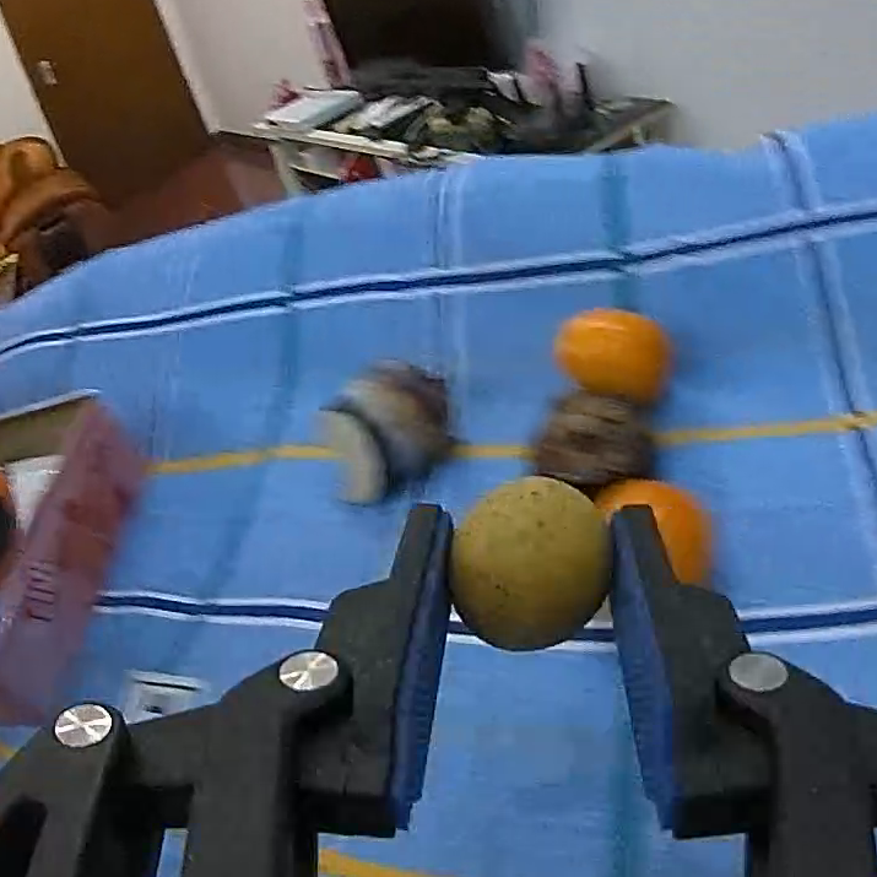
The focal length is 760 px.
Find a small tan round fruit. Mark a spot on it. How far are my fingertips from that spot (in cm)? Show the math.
Where the fingertips would meet: at (529, 541), depth ≈ 12.9 cm
Small tan round fruit: at (531, 548), depth ≈ 10.5 cm
Forward = object depth - fingertip depth = 10.5 - 12.9 = -2.4 cm
Right of the fingertips ≈ 0.0 cm
Down from the fingertips ≈ -0.6 cm
Straight-line distance = √(forward² + right² + down²) = √((-2.4)² + 0.0² + (-0.6)²) = 2.5 cm
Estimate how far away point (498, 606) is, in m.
0.105
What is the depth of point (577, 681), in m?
0.185
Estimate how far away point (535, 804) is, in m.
0.157
